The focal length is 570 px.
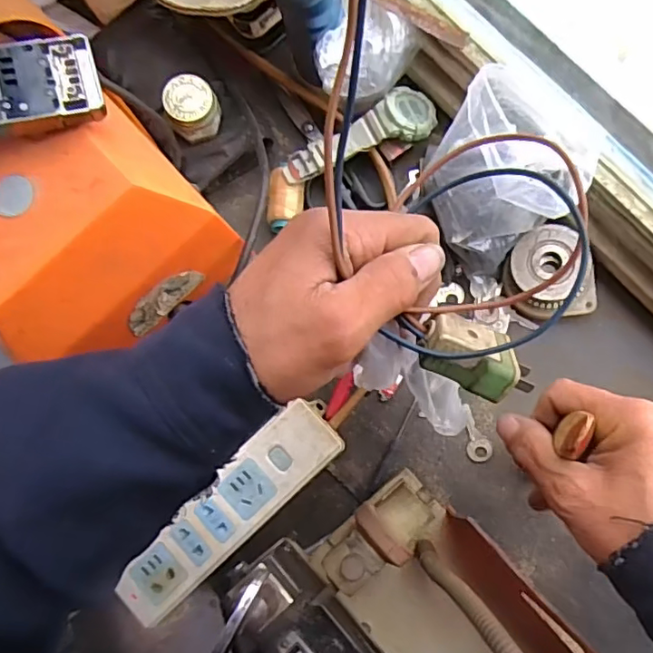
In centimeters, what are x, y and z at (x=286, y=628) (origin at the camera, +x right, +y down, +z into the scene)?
(-2.4, 17.7, 32.1)

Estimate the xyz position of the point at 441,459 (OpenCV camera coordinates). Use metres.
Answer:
(0.087, 0.101, 0.421)

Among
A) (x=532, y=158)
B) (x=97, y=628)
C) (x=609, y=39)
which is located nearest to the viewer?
(x=532, y=158)

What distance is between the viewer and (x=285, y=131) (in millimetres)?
480

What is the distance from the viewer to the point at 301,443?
1.321 ft

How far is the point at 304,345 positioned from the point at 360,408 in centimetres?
22.3

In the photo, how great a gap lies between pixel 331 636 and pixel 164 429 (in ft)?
0.59

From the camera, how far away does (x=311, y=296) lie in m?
0.22

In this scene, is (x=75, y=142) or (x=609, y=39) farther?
(x=609, y=39)

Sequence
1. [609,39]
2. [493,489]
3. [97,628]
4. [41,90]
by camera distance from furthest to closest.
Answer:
[609,39]
[97,628]
[493,489]
[41,90]

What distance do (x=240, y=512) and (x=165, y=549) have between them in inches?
2.36

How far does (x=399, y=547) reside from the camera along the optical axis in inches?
11.45

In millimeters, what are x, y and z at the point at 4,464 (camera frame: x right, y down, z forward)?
(-121, 52, 214)

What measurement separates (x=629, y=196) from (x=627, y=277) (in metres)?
0.06

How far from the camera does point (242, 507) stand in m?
0.40

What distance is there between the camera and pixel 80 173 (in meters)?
0.31

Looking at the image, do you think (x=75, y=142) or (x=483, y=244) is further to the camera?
(x=483, y=244)

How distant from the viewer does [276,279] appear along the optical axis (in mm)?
231

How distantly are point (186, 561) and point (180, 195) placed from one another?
24.8 cm

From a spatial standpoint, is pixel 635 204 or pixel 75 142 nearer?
pixel 75 142

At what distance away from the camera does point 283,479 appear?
1.309 feet

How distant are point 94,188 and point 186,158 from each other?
0.506ft

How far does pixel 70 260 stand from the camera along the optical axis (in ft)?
1.02
